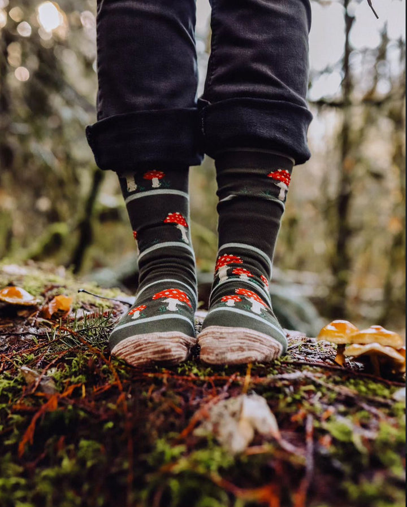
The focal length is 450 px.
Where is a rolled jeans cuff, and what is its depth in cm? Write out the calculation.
Position in the image: (146, 139)
Edge pixels: (89, 144), (198, 135)
Span in the image = sqrt((198 - 89)**2 + (144 - 135)**2) = 109 px
Physical span ~ 14.1 cm
Depth = focal length * physical span / span in the image = 450 * 14.1 / 109 = 58.2 cm
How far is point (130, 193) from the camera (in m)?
0.618
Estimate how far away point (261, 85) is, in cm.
55.1
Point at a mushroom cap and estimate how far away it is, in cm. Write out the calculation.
Position in the image: (377, 337)
Edge pixels: (351, 334), (402, 339)
Span in the image = sqrt((402 - 351)**2 + (339 - 334)**2) = 51 px
Physical span ~ 5.2 cm
Depth = focal length * physical span / span in the image = 450 * 5.2 / 51 = 45.9 cm
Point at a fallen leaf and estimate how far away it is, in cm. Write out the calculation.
Position in the image: (239, 421)
Edge pixels: (194, 431), (273, 414)
Span in the image = sqrt((273 - 194)**2 + (431 - 414)**2) = 81 px
Physical span ~ 6.9 cm
Depth = focal length * physical span / span in the image = 450 * 6.9 / 81 = 38.3 cm
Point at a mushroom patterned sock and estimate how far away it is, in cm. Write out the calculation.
Position in the image: (245, 259)
Edge pixels: (237, 363), (255, 151)
Span in the image = sqrt((255 - 237)**2 + (363 - 151)**2) = 213 px
Physical span ~ 27.5 cm
Depth = focal length * physical span / span in the image = 450 * 27.5 / 213 = 58.1 cm
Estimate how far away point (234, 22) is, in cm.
56.7
